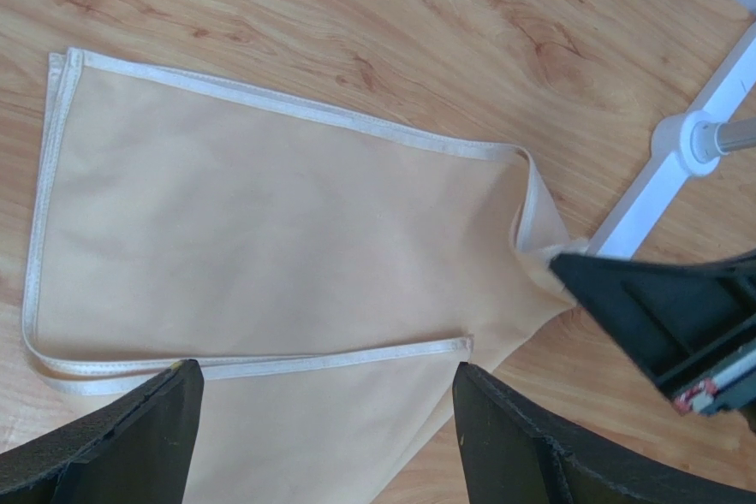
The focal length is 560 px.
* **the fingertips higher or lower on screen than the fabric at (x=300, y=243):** Lower.
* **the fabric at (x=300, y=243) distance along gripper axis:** 18.7 cm.
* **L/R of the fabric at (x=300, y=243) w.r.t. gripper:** Left.
